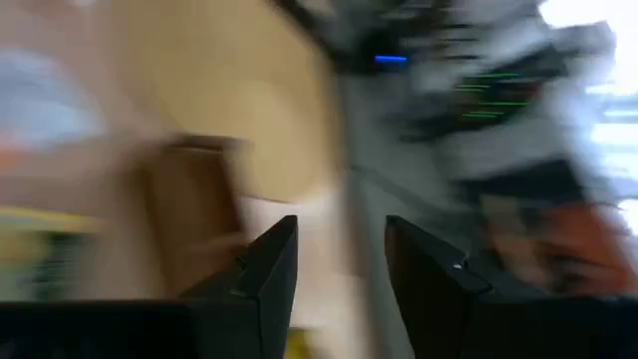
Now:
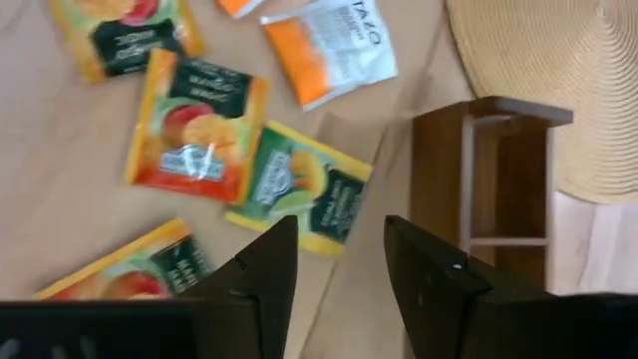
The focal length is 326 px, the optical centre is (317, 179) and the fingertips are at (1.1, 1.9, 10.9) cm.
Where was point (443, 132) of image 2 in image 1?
[158, 175]
